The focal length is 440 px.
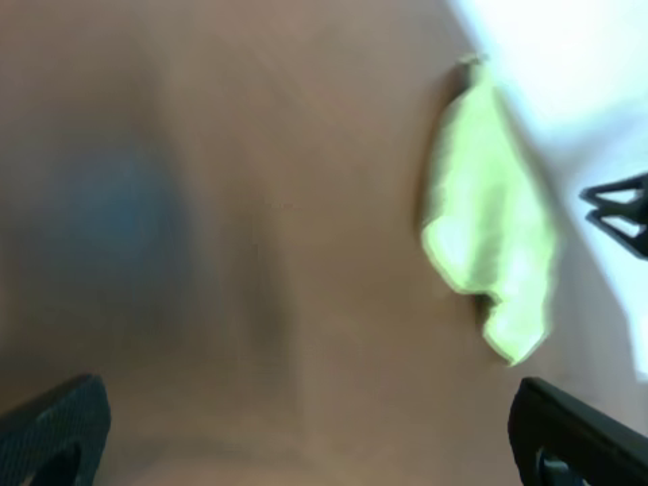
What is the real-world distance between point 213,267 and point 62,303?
6.5 centimetres

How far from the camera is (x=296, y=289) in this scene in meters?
0.234

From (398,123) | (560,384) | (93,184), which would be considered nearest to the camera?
(93,184)

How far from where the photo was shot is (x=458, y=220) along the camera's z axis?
0.388 meters

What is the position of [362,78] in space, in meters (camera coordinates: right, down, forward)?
(0.028, -0.123, 0.330)

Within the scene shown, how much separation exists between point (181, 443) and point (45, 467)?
0.336 feet

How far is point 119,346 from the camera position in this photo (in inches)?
6.25

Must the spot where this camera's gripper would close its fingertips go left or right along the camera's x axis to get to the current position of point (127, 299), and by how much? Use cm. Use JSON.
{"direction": "left", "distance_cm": 7.0}

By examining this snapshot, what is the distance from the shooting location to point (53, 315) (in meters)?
0.144

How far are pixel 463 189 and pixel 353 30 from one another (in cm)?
17.3

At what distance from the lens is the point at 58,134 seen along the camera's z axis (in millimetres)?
156

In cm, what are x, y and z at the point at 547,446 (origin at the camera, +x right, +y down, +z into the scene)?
(4.2, 3.8, 8.3)

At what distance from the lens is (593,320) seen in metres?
0.750

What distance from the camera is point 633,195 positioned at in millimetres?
514

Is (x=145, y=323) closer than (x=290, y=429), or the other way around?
(x=145, y=323)

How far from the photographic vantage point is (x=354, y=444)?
24.6cm

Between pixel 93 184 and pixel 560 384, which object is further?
pixel 560 384

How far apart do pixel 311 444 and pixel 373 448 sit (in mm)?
54

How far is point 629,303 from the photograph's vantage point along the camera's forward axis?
3.176 feet

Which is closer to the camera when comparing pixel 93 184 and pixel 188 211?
pixel 93 184

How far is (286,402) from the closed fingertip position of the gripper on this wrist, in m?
0.128

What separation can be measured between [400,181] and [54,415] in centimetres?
29.9

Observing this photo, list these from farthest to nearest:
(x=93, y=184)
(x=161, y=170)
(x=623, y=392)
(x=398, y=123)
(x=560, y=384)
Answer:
1. (x=623, y=392)
2. (x=560, y=384)
3. (x=398, y=123)
4. (x=161, y=170)
5. (x=93, y=184)

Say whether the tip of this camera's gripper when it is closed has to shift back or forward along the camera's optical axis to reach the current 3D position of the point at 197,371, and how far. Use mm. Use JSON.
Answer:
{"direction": "forward", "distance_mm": 86}

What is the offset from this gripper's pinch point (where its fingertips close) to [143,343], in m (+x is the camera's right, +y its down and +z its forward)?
(-0.065, 0.005, 0.071)

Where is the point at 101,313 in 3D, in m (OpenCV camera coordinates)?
(-0.081, 0.026, 0.156)

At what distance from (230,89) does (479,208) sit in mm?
290
